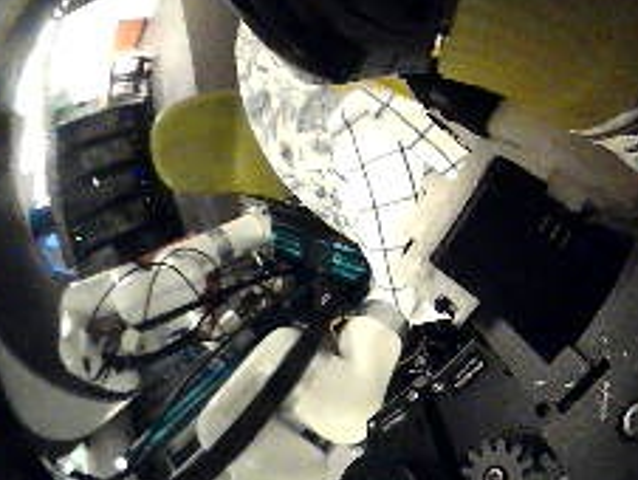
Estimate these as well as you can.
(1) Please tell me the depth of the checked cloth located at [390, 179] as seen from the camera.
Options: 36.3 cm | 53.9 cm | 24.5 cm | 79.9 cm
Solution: 24.5 cm
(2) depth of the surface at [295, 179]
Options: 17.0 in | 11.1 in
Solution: 17.0 in
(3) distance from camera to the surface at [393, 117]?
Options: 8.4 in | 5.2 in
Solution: 8.4 in
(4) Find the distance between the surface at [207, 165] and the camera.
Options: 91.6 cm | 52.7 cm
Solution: 91.6 cm
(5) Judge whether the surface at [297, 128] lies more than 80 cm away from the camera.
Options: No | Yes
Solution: No
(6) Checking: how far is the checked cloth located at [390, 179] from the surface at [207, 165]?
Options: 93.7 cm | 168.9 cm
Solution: 93.7 cm
